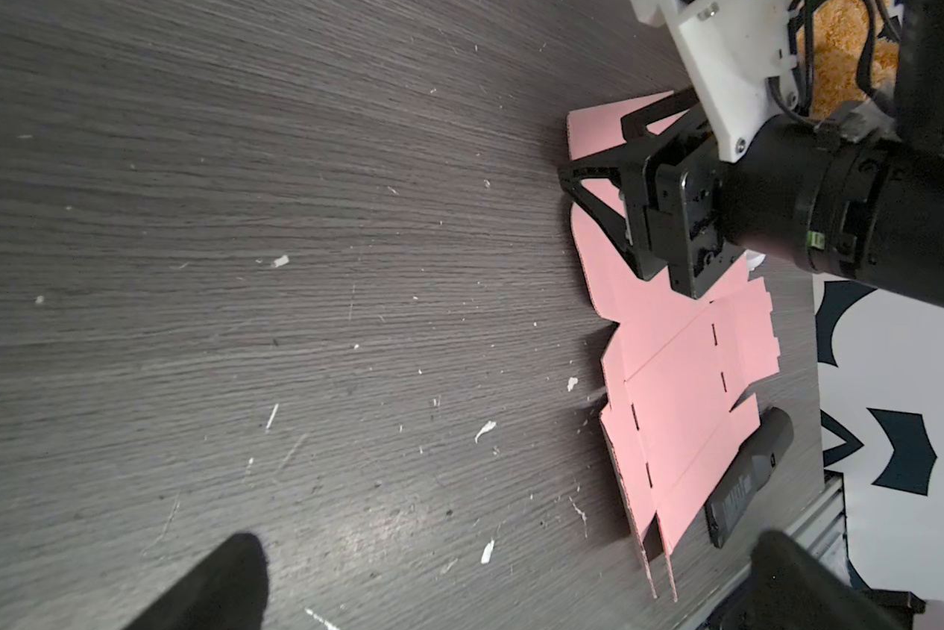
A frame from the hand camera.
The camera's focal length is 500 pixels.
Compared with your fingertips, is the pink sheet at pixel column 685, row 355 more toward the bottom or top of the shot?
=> top
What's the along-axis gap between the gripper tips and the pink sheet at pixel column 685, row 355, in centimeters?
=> 28.7
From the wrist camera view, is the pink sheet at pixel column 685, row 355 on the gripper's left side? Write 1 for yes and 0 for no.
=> 0
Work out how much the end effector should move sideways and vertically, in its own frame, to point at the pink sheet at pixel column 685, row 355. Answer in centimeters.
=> 15.9 to the right, 15.7 down
